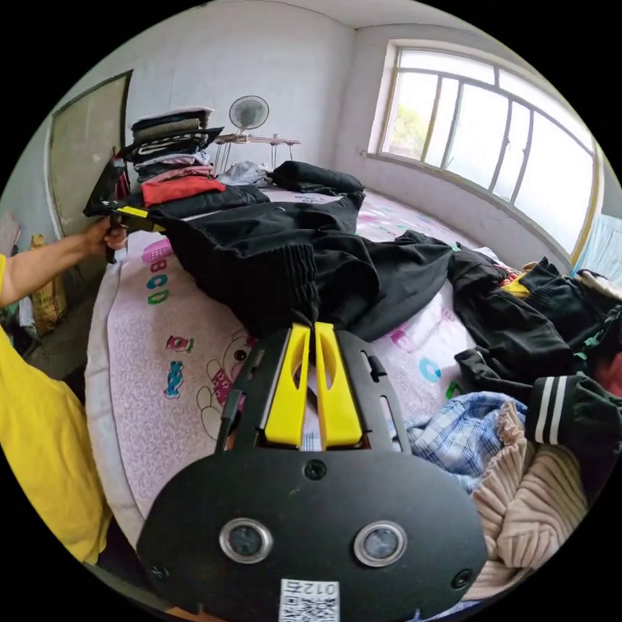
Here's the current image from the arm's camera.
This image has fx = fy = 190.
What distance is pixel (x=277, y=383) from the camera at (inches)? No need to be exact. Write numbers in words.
Three inches.
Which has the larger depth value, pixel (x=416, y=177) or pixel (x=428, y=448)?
Pixel (x=416, y=177).
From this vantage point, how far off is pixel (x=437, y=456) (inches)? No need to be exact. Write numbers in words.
Four inches.
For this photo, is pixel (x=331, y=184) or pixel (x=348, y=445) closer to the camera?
Pixel (x=348, y=445).
